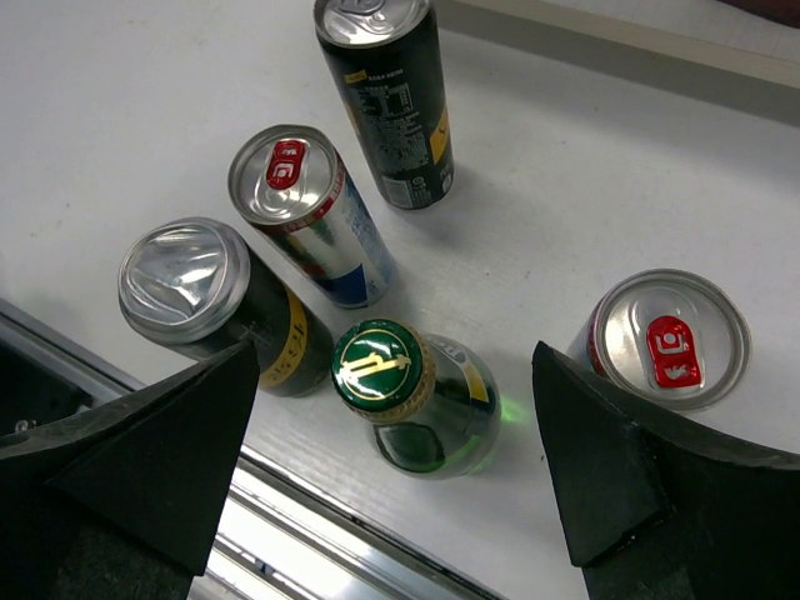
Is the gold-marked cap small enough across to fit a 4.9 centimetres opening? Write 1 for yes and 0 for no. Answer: 1
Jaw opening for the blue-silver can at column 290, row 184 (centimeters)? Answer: 4.6 centimetres.
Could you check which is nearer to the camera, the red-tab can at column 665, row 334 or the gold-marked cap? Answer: The gold-marked cap.
